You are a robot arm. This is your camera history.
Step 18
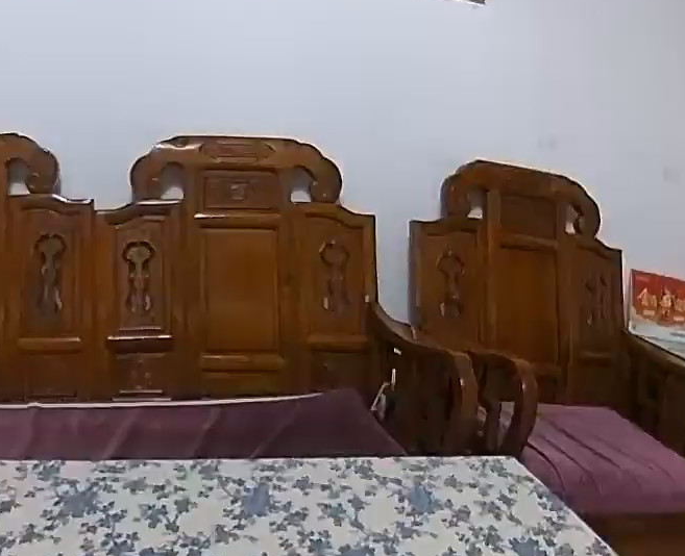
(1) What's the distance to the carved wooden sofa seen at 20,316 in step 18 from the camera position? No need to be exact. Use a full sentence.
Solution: In camera coordinates, the carved wooden sofa seen at 20,316 in step 18 has a depth of 1.4 meters.
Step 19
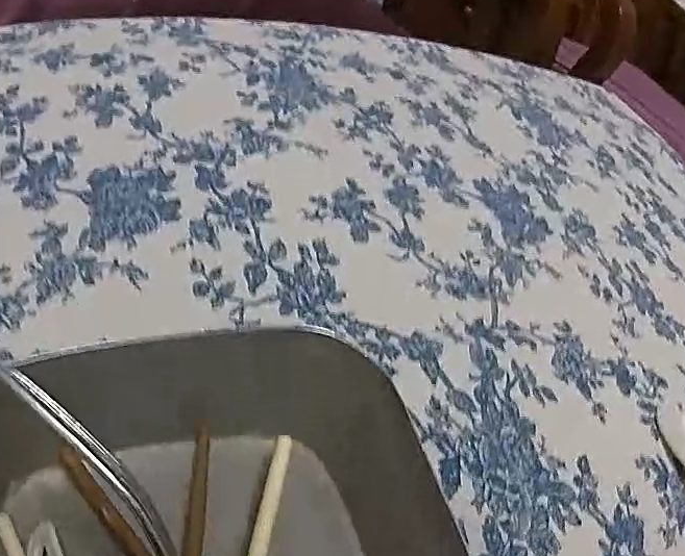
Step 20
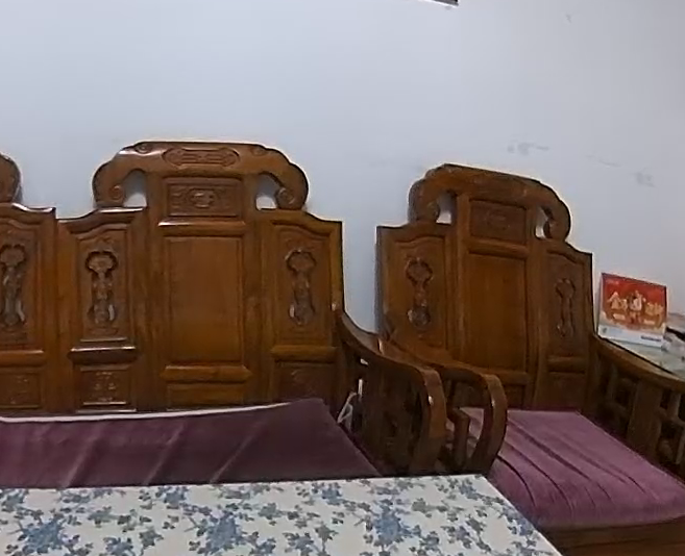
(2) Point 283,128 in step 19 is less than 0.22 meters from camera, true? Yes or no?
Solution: No.
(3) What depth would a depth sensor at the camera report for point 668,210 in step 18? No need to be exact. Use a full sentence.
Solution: The estimated depth of point 668,210 in step 18 from the camera is 1.9 meters.
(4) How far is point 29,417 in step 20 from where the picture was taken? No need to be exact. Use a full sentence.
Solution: Point 29,417 in step 20 has a depth from the camera of 1.3 meters.
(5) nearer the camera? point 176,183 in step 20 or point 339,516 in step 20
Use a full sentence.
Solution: Between point 176,183 in step 20 and point 339,516 in step 20, the one that comes first in depth is point 339,516 in step 20.
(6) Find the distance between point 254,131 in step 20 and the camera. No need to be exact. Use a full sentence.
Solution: Along the camera's viewing axis, point 254,131 in step 20 is 1.6 meters out.
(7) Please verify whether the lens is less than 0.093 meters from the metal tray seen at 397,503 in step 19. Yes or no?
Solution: No.
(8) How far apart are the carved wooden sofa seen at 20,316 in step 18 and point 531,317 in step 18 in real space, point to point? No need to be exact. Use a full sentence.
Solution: The distance from the carved wooden sofa seen at 20,316 in step 18 to point 531,317 in step 18 is 1.4 meters.
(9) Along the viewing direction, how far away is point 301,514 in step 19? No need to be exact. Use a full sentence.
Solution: The z-distance from the camera to point 301,514 in step 19 is 0.2 meters.
